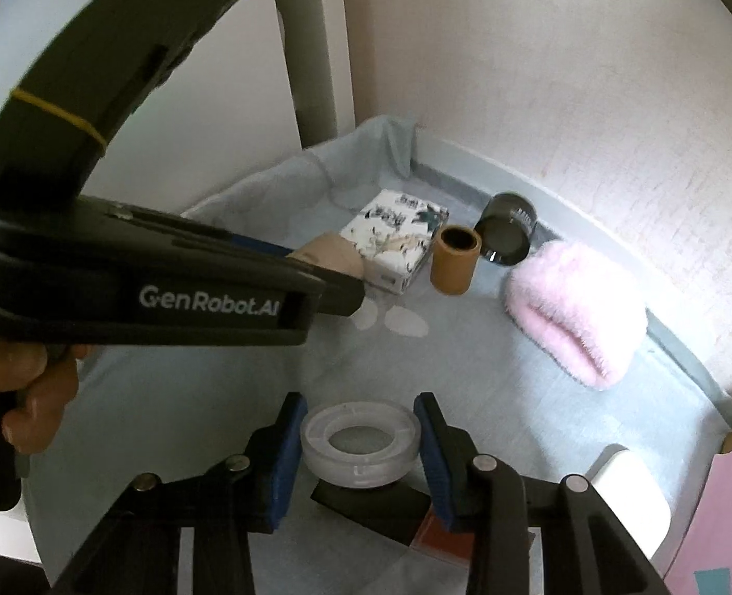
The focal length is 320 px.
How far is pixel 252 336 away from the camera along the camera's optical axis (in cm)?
7.8

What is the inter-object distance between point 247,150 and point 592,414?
23.6 cm

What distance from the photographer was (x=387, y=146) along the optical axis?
0.686 feet

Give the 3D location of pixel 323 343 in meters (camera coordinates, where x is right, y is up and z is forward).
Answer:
(-0.020, -0.021, 0.146)

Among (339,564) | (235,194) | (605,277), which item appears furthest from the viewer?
(235,194)

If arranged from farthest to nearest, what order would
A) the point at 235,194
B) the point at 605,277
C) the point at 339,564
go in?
the point at 235,194
the point at 605,277
the point at 339,564

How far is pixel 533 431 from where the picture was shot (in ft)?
0.378

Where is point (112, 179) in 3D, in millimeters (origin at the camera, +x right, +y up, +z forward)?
(-134, 67, 122)

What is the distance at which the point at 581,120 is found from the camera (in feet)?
0.370

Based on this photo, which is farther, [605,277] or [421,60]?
[421,60]

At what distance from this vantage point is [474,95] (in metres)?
0.154

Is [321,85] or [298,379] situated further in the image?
[321,85]

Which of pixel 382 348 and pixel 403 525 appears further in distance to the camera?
pixel 382 348

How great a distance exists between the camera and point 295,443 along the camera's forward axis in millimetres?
91

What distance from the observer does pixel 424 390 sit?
0.131m

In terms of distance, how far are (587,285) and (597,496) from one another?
97 mm

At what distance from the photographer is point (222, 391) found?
0.427 feet

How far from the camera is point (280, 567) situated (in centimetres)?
8.4

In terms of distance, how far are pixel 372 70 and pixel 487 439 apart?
0.247 m

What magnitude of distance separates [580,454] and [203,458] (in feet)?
0.537

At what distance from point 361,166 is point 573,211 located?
5.44 inches

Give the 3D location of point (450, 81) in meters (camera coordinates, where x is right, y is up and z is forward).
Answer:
(0.053, 0.134, 0.160)

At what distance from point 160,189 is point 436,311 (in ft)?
0.551
